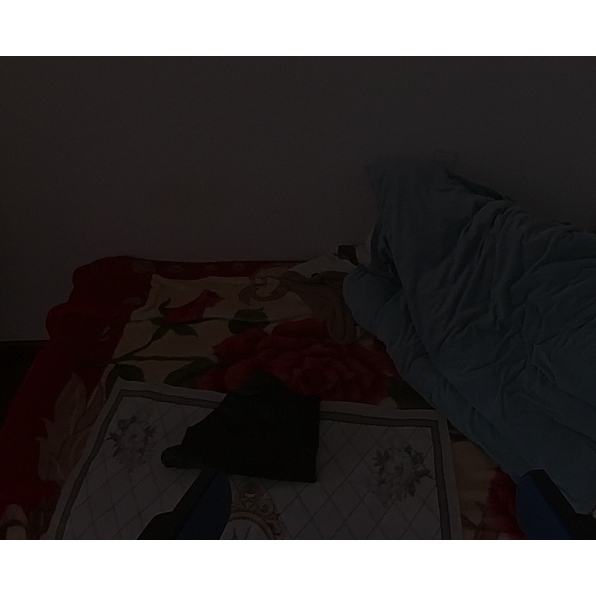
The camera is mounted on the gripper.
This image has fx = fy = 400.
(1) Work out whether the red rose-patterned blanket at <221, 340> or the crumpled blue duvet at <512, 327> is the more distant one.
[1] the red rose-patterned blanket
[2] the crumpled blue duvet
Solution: [1] the red rose-patterned blanket
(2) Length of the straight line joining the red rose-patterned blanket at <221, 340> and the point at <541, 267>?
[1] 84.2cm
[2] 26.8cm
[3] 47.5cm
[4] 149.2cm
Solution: [1] 84.2cm
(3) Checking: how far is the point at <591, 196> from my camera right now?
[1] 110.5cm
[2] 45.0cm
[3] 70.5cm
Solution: [1] 110.5cm
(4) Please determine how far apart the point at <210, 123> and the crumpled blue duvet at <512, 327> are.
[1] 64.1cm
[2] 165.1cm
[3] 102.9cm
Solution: [3] 102.9cm
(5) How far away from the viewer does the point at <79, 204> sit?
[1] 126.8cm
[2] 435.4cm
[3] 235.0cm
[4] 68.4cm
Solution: [1] 126.8cm
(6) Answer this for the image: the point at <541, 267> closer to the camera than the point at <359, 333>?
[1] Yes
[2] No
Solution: [1] Yes
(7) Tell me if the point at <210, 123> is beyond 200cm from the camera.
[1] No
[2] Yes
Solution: [1] No
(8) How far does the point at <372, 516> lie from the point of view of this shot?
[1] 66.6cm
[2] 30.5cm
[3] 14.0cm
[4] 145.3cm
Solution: [1] 66.6cm
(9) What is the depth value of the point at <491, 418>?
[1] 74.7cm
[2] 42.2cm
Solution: [1] 74.7cm
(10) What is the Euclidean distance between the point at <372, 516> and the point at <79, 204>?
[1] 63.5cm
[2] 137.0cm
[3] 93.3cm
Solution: [2] 137.0cm
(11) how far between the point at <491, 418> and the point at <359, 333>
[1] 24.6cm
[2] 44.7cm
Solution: [2] 44.7cm
